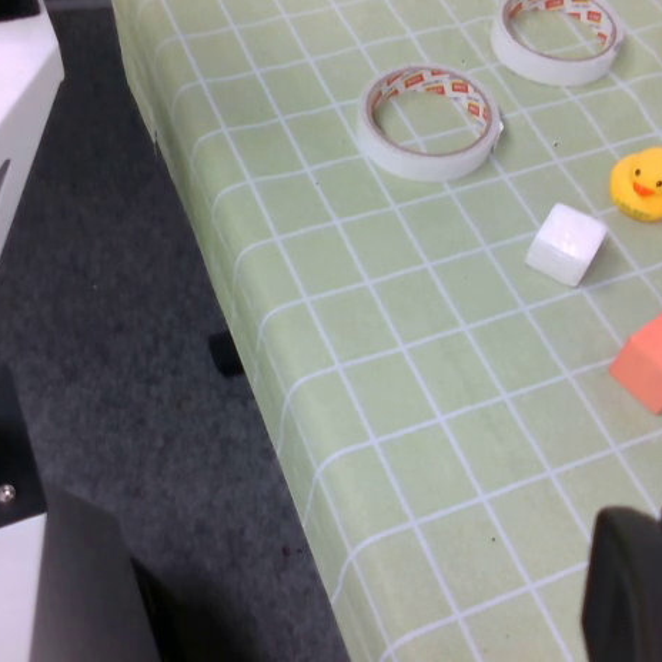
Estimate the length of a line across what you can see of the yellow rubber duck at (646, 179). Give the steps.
Actual span ≈ 4.2 cm
Edge pixels: (637, 154), (661, 217)
Span in the image = √((661 − 637)² + (217 − 154)²) = 67 px
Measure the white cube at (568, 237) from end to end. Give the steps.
Actual span ≈ 4.1 cm
Edge pixels: (550, 275), (581, 212)
Span in the image = √((581 − 550)² + (275 − 212)²) = 70 px
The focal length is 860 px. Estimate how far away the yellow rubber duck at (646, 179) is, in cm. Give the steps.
Distance from the camera = focal length × actual span / span in the image = 860 × 4.2 / 67 = 53.9 cm
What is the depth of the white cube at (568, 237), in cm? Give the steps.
Distance from the camera = focal length × actual span / span in the image = 860 × 4.1 / 70 = 50.4 cm
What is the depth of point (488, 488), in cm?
45.4
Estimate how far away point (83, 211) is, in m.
1.396
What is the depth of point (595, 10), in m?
0.646
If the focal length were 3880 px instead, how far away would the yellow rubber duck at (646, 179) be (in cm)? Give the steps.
Distance from the camera = focal length × actual span / span in the image = 3880 × 4.2 / 67 = 243.2 cm
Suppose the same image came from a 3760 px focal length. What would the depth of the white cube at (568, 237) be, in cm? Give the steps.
Distance from the camera = focal length × actual span / span in the image = 3760 × 4.1 / 70 = 220.2 cm
